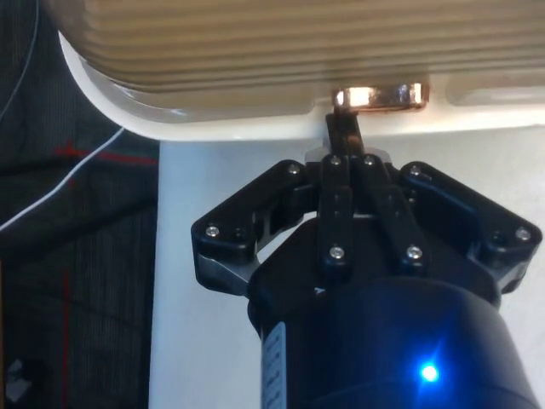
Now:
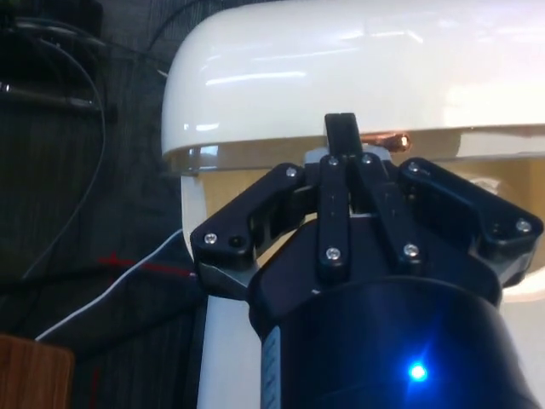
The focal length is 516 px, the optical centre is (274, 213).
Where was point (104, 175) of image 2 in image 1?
[44, 50]
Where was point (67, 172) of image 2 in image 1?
[2, 47]
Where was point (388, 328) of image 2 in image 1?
on the gripper
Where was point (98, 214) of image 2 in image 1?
[42, 96]
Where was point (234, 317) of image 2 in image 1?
[183, 202]
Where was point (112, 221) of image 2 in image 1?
[60, 105]
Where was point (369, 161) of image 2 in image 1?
moved
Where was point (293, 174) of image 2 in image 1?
moved
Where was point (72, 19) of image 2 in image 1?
out of view
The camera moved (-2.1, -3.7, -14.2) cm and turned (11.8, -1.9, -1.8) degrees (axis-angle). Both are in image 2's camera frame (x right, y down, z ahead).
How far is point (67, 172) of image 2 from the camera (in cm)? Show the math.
Same point in image 1: (2, 47)
Lens distortion: small
Corrected for the turn = (2, 47) rotated by (-11.8, 1.9, 1.8) degrees = (38, 153)
Shift in x = 38 - 67 = -29 px
Pixels from centre = 38 - 274 = -236 px
Depth = (focal length × move right - pixels from centre × move ahead) / shift = (516 × (-2.1) - (-236) × (-14.2)) / (-29) = (-1083.6 - 3351.2) / (-29) = -4434.8 / (-29) = 152.9 cm
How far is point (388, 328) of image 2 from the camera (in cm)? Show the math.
Same point in image 1: it moves with the camera, so can't triangulate
Depth ≈ 11.7 cm
